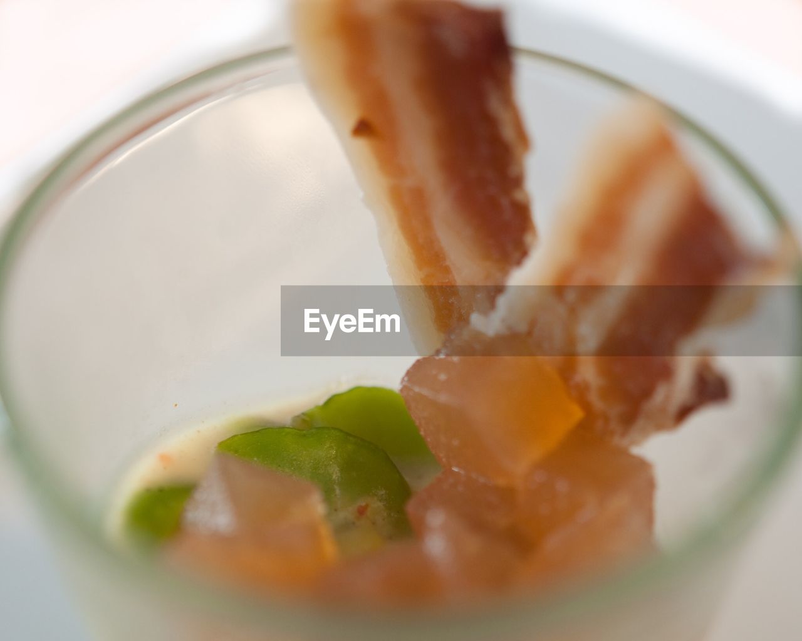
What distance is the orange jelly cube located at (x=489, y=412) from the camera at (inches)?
4.5in
